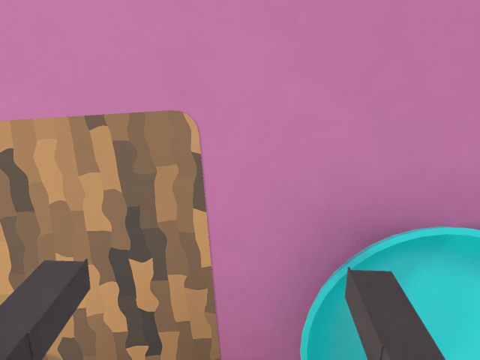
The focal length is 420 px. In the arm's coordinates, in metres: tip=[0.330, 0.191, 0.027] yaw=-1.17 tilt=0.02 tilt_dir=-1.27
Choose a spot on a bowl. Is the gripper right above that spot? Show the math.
Bowl: at (426, 282)
Where the gripper would land: (225, 201)
Offset right in the image ~ 0.099 m
Offset up in the image ~ -0.038 m
Image right, in the arm's axes = (cos(yaw), sin(yaw)) = (cos(-1.17), sin(-1.17)) = (0.390, -0.921)
Image up, in the arm's axes = (-sin(yaw), cos(yaw)) = (0.921, 0.390)
Move = offset right * image right + offset up * image up = 0.099 * (0.390, -0.921) + (-0.038) * (0.921, 0.390) = (0.004, -0.106) m
New position = tip + move = (0.330, 0.191) + (0.004, -0.106) = (0.334, 0.085) m
Distance to move = sqrt(0.004**2 + (-0.106)**2) = 0.106 m
Lined up (within 0.02 m)? 0.106 >= 0.02, so no
